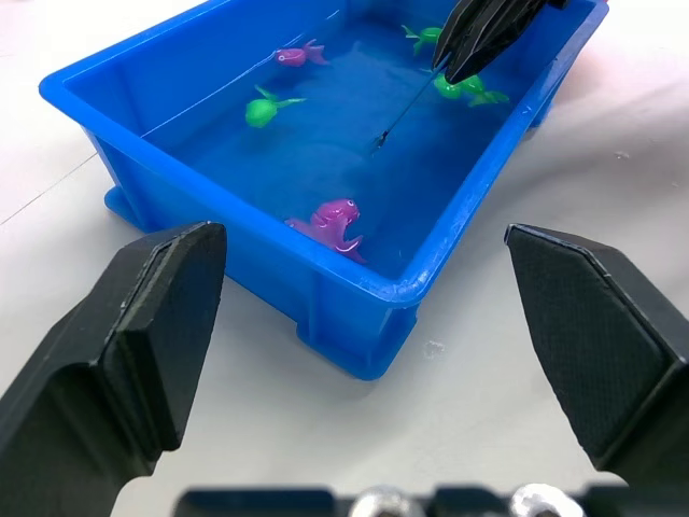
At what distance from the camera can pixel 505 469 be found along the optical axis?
178 mm

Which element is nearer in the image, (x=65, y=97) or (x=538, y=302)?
(x=538, y=302)

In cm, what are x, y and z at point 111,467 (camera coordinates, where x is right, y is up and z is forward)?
(-3.5, -3.1, 6.1)

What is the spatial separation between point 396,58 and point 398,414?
0.865 feet

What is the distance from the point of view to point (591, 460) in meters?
0.068

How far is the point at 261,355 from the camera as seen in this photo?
20.3 centimetres

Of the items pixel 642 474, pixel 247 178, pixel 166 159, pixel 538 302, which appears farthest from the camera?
pixel 247 178

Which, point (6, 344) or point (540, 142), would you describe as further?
point (540, 142)

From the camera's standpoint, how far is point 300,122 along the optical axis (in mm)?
278

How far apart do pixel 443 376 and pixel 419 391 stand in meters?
0.014

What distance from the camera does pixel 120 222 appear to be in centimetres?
23.7

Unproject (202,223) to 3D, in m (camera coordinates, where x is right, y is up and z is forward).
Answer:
(-0.030, 0.007, 0.088)

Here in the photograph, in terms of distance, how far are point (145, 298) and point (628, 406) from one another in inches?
2.90

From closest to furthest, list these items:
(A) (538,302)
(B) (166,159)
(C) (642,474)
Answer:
(C) (642,474) → (A) (538,302) → (B) (166,159)

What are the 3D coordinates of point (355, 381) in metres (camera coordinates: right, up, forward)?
(0.005, -0.060, 0.199)

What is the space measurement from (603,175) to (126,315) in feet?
1.062

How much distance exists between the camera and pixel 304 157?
25.9 cm

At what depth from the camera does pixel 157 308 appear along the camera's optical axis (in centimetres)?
6.2

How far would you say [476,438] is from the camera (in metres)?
0.186

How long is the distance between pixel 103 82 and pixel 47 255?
0.097 metres

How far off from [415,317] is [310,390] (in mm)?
59

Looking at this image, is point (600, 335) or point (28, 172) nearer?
point (600, 335)

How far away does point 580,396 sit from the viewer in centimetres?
7.2
